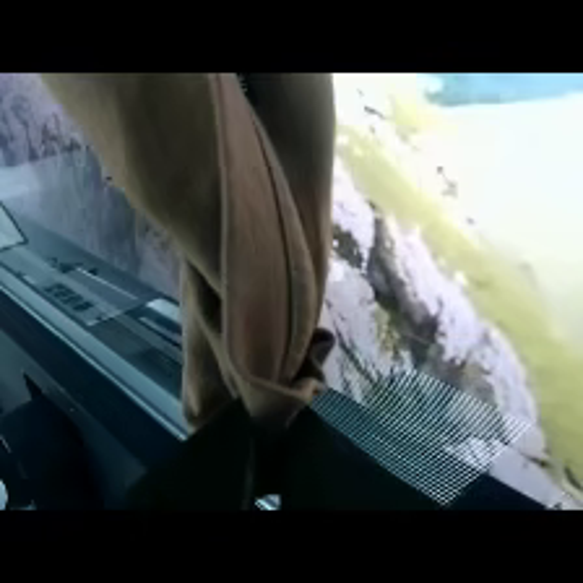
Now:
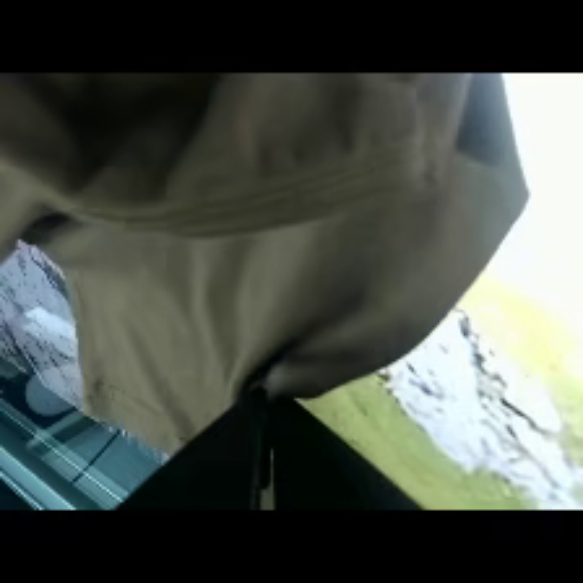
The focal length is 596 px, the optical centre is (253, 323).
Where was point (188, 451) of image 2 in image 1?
on the gripper
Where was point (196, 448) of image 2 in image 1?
on the gripper
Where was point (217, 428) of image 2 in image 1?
on the gripper
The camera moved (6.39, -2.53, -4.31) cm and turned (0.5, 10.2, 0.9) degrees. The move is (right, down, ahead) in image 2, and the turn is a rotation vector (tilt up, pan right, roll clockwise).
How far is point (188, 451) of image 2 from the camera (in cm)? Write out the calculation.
Match in image 1: it moves with the camera, so can't triangulate
Depth ≈ 12.1 cm
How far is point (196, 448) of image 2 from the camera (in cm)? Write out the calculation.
Match in image 1: it moves with the camera, so can't triangulate
Depth ≈ 12.2 cm
